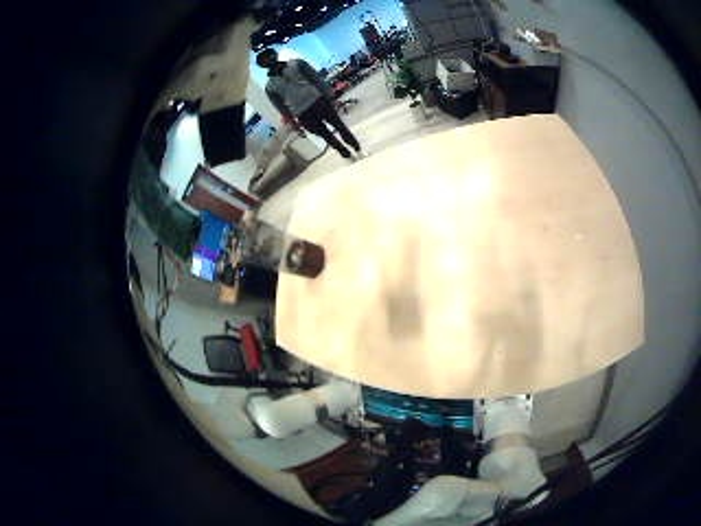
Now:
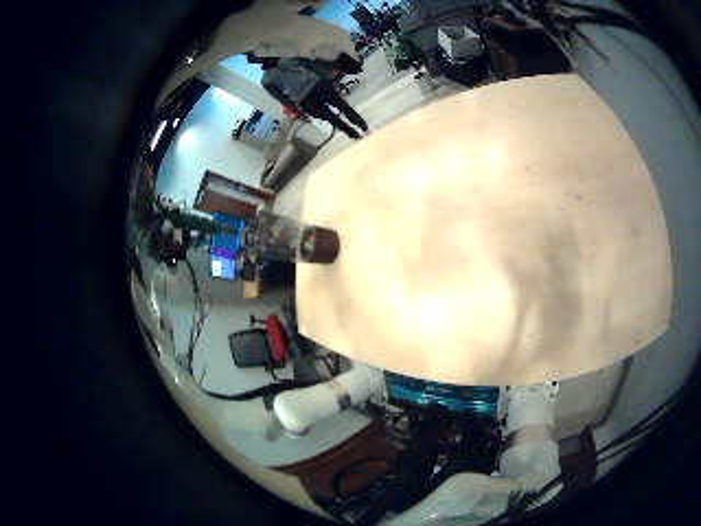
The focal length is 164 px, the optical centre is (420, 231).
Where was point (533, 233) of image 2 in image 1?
[505, 259]
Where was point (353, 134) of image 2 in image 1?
[346, 154]
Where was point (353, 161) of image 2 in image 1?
[344, 182]
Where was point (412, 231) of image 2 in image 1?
[396, 252]
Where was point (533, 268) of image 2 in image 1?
[504, 290]
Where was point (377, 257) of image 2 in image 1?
[361, 275]
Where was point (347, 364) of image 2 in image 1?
[321, 380]
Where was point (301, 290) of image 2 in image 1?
[281, 300]
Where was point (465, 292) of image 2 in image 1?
[442, 311]
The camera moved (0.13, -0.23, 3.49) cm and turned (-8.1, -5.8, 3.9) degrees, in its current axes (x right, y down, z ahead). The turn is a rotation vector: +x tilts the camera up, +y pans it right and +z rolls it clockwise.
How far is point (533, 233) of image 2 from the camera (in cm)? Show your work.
In image 1: (505, 259)
Lens distortion: too large to triangulate
Depth ≈ 26.6 cm
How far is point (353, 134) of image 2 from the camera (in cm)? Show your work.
In image 1: (346, 154)
Lens distortion: too large to triangulate
Depth ≈ 169.5 cm
